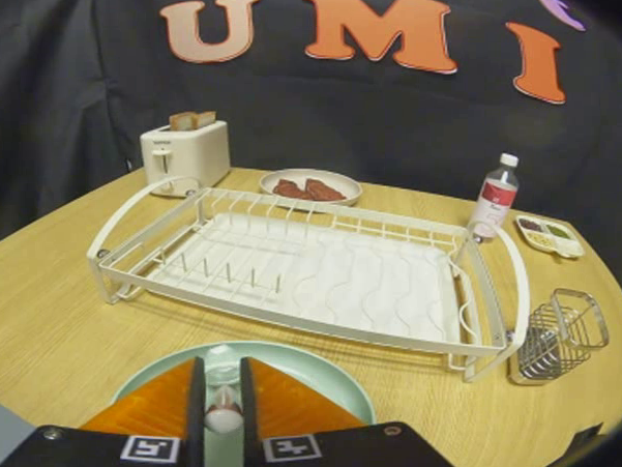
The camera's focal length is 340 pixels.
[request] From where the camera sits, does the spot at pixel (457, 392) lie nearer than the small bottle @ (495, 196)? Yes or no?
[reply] yes
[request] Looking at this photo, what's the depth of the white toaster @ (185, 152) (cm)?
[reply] 58.3 cm
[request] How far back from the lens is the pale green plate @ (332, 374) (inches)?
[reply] 10.6 in
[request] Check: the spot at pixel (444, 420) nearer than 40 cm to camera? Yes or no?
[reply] yes
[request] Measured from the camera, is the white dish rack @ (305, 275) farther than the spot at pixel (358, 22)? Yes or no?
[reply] no
